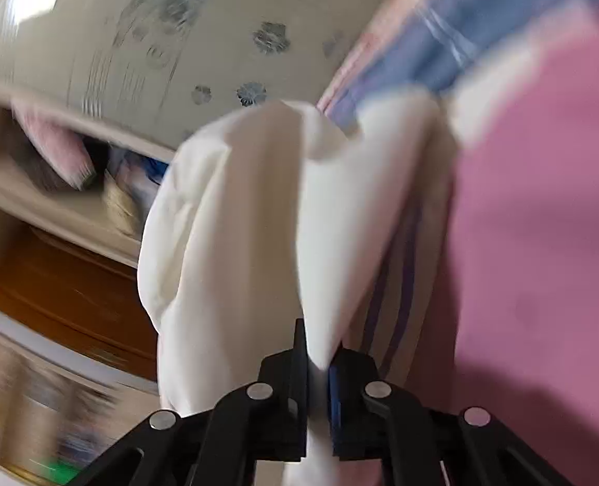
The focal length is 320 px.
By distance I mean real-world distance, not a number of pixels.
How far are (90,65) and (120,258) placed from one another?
0.812 m

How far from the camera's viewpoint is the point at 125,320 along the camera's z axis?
5.859 ft

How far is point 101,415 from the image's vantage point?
1.421 m

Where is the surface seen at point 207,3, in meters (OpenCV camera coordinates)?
(-0.234, -0.580, 0.591)

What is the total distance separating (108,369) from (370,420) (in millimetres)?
2021

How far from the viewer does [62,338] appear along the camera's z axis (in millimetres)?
1484

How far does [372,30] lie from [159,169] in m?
0.769

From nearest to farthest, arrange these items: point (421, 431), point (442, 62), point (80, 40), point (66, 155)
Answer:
point (421, 431) < point (442, 62) < point (80, 40) < point (66, 155)

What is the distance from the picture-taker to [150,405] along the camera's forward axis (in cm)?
132.7

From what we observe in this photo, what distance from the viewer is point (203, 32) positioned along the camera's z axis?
64.8cm

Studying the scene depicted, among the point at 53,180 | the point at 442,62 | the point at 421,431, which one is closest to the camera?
the point at 421,431

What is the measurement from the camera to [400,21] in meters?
0.424

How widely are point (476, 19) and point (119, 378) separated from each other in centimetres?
210.9

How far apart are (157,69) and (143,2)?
0.202m

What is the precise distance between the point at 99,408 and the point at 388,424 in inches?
81.34

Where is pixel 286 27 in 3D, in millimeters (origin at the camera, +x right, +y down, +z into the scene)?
(-40, -522, 648)

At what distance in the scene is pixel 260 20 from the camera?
2.080 feet

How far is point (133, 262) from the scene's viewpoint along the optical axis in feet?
4.058

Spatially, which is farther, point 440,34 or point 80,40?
point 80,40

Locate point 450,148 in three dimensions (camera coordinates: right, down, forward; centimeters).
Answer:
(8.7, -5.5, 16.5)

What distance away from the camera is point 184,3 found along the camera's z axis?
0.586 m

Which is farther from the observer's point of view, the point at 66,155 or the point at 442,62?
the point at 66,155
